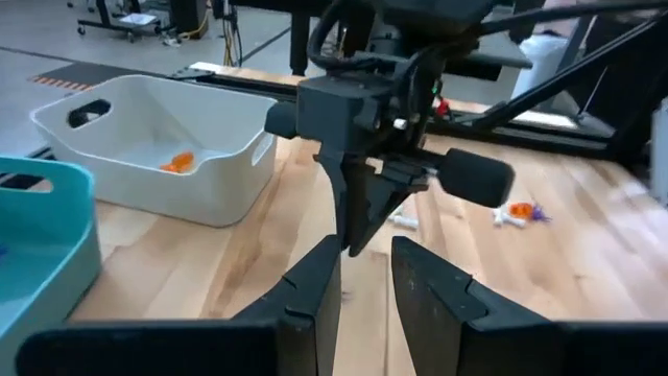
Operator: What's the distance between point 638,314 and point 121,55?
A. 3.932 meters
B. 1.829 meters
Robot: A
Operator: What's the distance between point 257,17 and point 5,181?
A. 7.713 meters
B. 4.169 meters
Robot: B
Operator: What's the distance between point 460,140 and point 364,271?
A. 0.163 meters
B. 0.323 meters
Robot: B
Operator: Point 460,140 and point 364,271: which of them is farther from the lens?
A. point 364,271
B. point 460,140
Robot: B
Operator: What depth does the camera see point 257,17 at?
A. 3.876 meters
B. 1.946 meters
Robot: A
